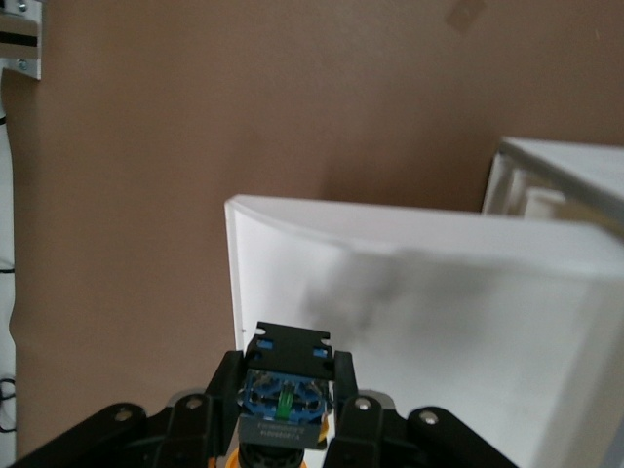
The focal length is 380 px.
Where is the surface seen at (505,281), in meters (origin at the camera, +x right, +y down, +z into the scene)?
(0.107, 0.026, 0.210)

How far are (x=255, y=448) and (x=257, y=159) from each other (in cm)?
32.4

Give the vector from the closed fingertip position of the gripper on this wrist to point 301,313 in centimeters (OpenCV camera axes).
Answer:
(0.3, -0.9, 8.3)

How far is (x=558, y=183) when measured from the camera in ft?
0.764

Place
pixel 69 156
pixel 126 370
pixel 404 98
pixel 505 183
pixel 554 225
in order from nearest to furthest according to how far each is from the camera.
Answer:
pixel 554 225
pixel 505 183
pixel 404 98
pixel 69 156
pixel 126 370

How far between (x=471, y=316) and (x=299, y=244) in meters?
0.111

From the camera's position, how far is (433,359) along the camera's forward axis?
24.0cm

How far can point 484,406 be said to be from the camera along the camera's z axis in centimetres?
24.6

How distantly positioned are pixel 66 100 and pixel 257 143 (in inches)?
9.25

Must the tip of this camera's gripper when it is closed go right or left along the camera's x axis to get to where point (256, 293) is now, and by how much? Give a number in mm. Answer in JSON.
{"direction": "left", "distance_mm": 27}

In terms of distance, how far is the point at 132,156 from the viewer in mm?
449

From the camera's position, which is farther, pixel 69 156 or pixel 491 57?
pixel 69 156

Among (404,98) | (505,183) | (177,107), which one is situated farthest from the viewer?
(177,107)

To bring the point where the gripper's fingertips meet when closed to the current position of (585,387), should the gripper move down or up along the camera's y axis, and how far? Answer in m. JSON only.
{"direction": "down", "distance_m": 0.032}

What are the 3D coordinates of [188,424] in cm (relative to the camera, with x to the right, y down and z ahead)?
(-3.6, 5.4, 10.7)

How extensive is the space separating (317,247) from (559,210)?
150 millimetres

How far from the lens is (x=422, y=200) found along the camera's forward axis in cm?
41.0

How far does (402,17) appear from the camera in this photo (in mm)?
351

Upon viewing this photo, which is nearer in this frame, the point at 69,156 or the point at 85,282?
the point at 69,156

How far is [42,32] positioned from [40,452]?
0.482 meters

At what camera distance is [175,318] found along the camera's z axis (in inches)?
20.78

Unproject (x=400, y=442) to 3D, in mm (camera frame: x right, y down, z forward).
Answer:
(24, 58, 106)

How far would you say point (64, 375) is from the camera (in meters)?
0.613

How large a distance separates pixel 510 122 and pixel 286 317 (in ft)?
0.962

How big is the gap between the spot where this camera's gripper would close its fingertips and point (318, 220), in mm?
70

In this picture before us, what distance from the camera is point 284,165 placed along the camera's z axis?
42.2cm

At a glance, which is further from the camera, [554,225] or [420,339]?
[420,339]
